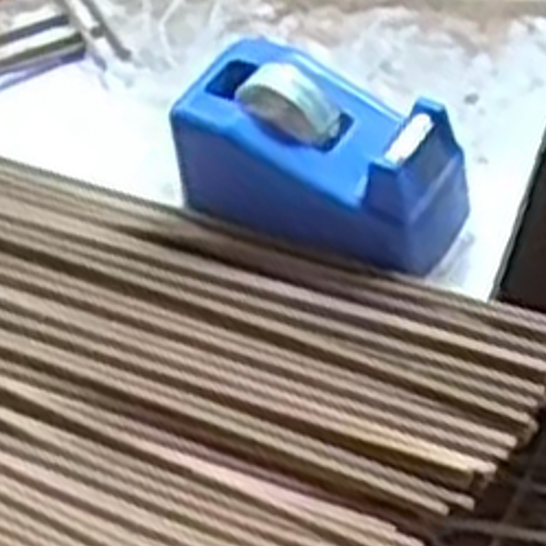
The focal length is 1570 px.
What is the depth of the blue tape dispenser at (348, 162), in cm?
56.5
